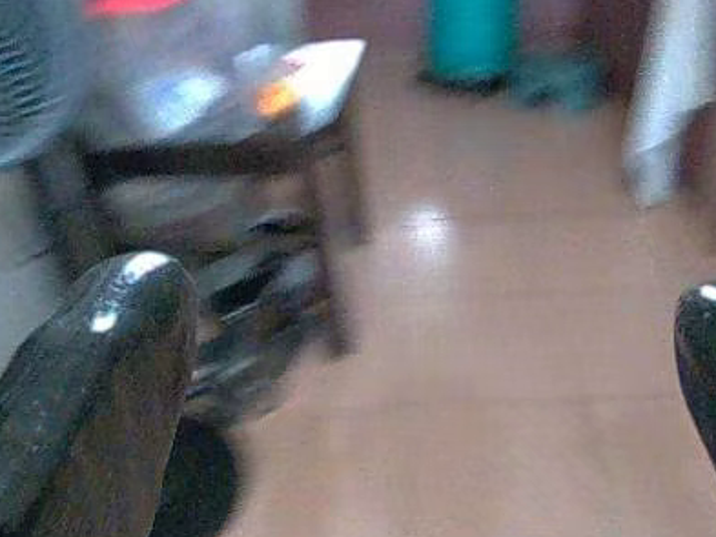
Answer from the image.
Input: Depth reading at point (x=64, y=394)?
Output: 6.8 cm.
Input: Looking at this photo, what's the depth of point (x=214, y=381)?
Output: 119.5 cm.
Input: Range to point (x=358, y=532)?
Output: 101.3 cm.
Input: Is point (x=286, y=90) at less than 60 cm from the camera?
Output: No.
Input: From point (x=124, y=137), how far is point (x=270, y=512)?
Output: 55.8 cm.
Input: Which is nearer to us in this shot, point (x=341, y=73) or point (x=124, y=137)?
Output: Point (x=124, y=137).
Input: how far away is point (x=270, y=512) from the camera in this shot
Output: 105.2 cm.
